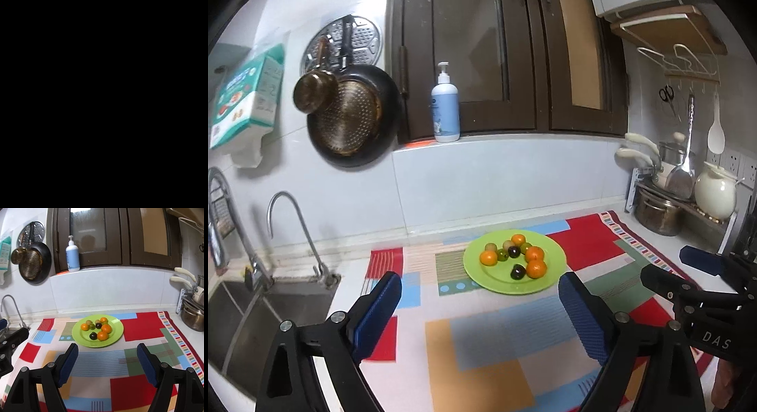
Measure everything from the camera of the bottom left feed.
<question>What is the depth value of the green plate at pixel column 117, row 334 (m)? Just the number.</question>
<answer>0.381</answer>
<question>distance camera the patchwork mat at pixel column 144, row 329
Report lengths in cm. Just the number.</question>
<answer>41.5</answer>
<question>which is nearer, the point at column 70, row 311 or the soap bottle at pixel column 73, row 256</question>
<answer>soap bottle at pixel column 73, row 256</answer>
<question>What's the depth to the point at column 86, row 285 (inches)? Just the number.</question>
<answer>18.4</answer>
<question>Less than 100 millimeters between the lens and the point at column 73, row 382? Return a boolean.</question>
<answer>false</answer>
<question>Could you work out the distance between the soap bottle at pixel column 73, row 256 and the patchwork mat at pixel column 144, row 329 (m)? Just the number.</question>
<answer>0.462</answer>
